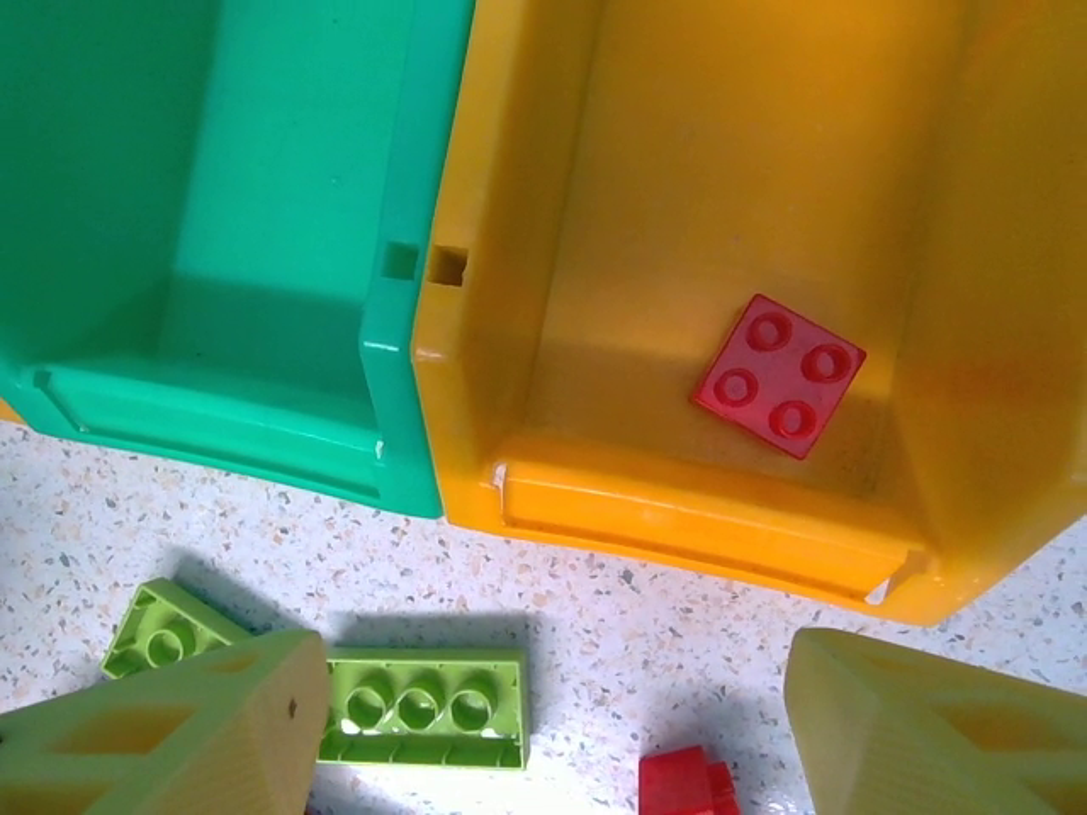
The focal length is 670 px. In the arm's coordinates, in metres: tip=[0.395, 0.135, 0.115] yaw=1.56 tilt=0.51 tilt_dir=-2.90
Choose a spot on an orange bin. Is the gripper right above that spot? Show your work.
Orange bin: pixel (680, 496)
Spot straight below the gripper: (594, 564)
Gap right in the image ≈ 0.021 m
Gap up in the image ≈ 0.017 m
Image right, in the arm's axes = (cos(yaw), sin(yaw)) = (cos(1.56), sin(1.56)) = (0.011, 1.000)
Image up, in the arm's axes = (-sin(yaw), cos(yaw)) = (-1.000, 0.011)
Move = gap right × image right + gap up × image up = 0.021 × (0.011, 1.000) + 0.017 × (-1.000, 0.011) = (-0.017, 0.021) m
Goal = tip + move = (0.395, 0.135) + (-0.017, 0.021) = (0.378, 0.156) m
Distance to move = √((-0.017)² + 0.021²) = 0.027 m
Lined up (within 0.02 m)? 0.027 ≥ 0.02, so no
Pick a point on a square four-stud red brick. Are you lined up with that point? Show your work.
Square four-stud red brick: pixel (778, 376)
Spot straight below the gripper: (594, 564)
Gap right in the image ≈ 0.047 m
Gap up in the image ≈ 0.046 m
Image right, in the arm's axes = (cos(yaw), sin(yaw)) = (cos(1.56), sin(1.56)) = (0.011, 1.000)
Image up, in the arm's axes = (-sin(yaw), cos(yaw)) = (-1.000, 0.011)
Move = gap right × image right + gap up × image up = 0.047 × (0.011, 1.000) + 0.046 × (-1.000, 0.011) = (-0.045, 0.048) m
Goal = tip + move = (0.395, 0.135) + (-0.045, 0.048) = (0.350, 0.183) m
Distance to move = √((-0.045)² + 0.048²) = 0.066 m
Lined up (within 0.02 m)? 0.066 ≥ 0.02, so no
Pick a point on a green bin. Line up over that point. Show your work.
Green bin: pixel (204, 416)
Spot straight below the gripper: (594, 564)
Gap right in the image ≈ -0.097 m
Gap up in the image ≈ 0.036 m
Image right, in the arm's axes = (cos(yaw), sin(yaw)) = (cos(1.56), sin(1.56)) = (0.011, 1.000)
Image up, in the arm's axes = (-sin(yaw), cos(yaw)) = (-1.000, 0.011)
Move = gap right × image right + gap up × image up = -0.097 × (0.011, 1.000) + 0.036 × (-1.000, 0.011) = (-0.037, -0.097) m
Goal = tip + move = (0.395, 0.135) + (-0.037, -0.097) = (0.358, 0.038) m
Distance to move = √((-0.037)² + (-0.097)²) = 0.104 m
Lined up before moving (within 0.02 m)? 0.104 ≥ 0.02, so no
